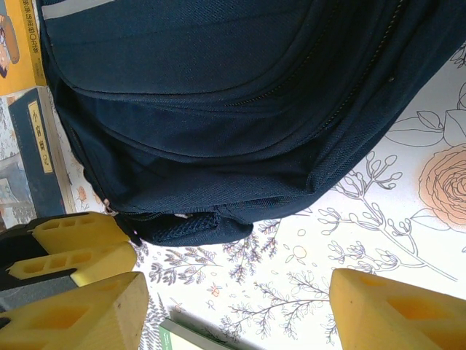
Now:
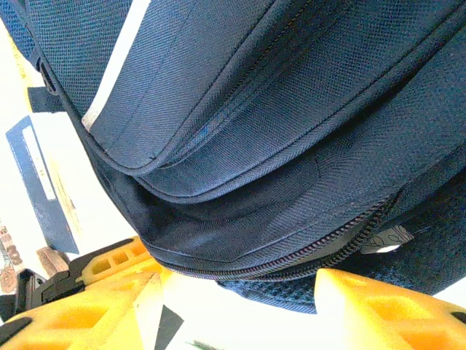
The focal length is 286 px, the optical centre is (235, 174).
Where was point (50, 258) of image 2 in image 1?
hidden
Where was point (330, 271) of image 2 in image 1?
on the gripper
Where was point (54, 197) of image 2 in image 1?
[52, 171]
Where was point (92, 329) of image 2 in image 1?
on the gripper
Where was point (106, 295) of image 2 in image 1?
on the gripper
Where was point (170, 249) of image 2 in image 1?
moved
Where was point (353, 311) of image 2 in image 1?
on the gripper
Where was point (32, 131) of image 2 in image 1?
[37, 104]
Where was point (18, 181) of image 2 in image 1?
[16, 154]
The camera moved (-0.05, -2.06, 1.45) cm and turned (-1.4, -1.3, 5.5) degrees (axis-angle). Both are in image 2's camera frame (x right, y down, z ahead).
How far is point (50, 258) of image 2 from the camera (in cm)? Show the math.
In image 1: hidden, so can't triangulate
Depth ≈ 41.3 cm
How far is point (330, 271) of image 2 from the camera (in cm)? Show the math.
In image 1: it moves with the camera, so can't triangulate
Depth ≈ 8.7 cm
